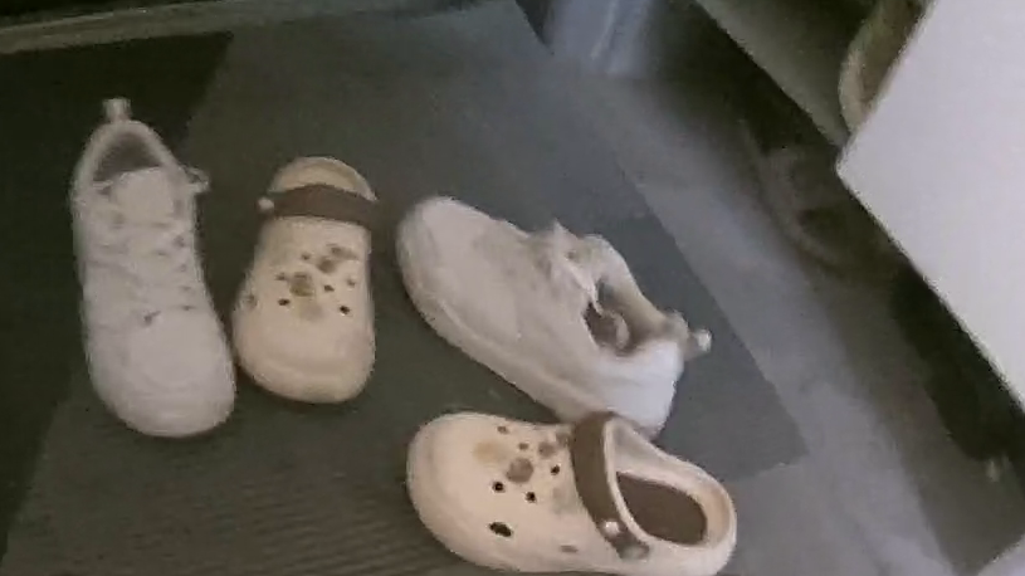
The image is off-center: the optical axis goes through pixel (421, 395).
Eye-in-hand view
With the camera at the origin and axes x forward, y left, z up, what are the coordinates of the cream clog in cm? (70.4, 8.0, 5.1)
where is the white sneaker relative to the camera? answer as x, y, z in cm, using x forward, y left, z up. (66.8, 19.5, 5.4)
